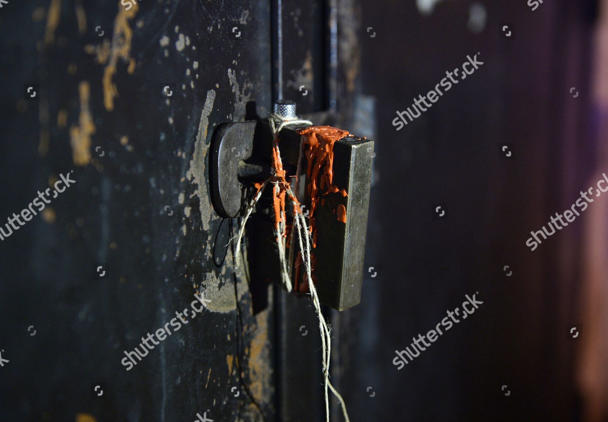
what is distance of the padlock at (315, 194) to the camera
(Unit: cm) Its depth is about 34cm.
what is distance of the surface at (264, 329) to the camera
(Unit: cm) Its depth is about 42cm.
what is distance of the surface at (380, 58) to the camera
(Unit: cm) Its depth is about 45cm.
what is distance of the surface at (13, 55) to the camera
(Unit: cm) Its depth is about 27cm.
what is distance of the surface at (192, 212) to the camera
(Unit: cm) Its depth is about 35cm.
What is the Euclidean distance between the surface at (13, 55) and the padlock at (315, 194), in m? 0.13m
